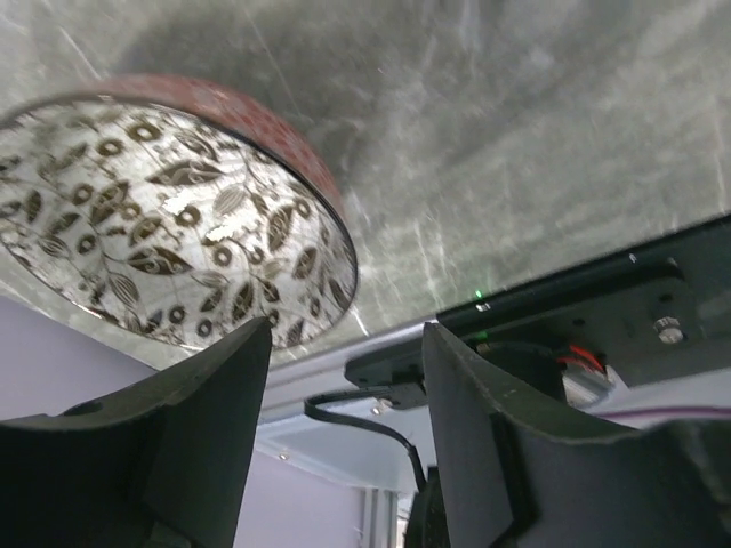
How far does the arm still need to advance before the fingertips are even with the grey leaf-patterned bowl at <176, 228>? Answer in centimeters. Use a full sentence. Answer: The forward offset of the grey leaf-patterned bowl at <176, 228> from the gripper's fingertips along the gripper's pointing direction is 5.5 centimeters.
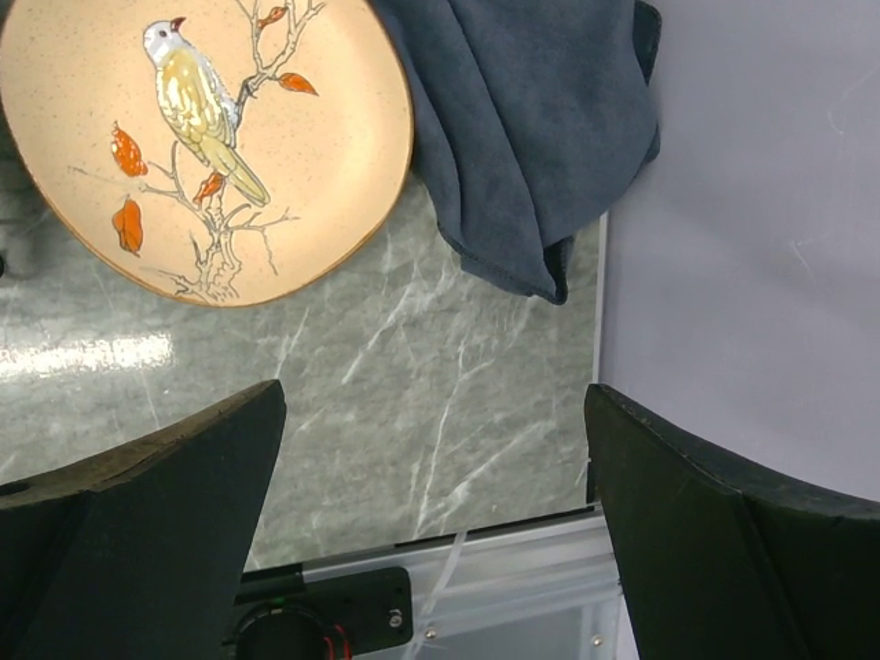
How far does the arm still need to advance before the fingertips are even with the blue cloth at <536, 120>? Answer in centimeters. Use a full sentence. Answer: The forward offset of the blue cloth at <536, 120> from the gripper's fingertips along the gripper's pointing direction is 23.1 centimeters.
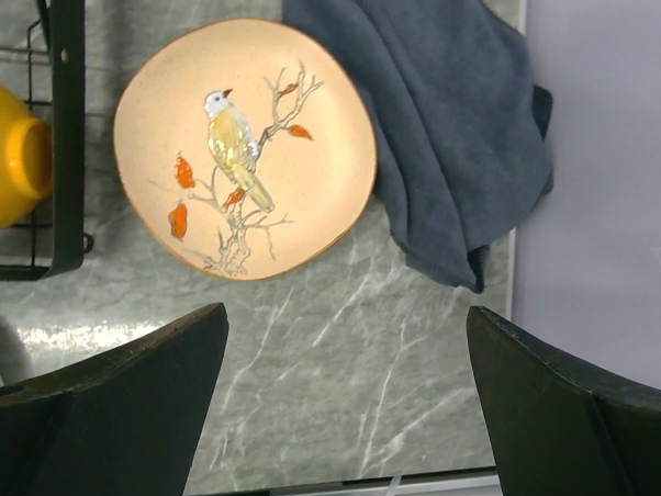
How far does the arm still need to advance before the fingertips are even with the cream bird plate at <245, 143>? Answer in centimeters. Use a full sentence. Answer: The forward offset of the cream bird plate at <245, 143> from the gripper's fingertips along the gripper's pointing direction is 22.0 centimeters.
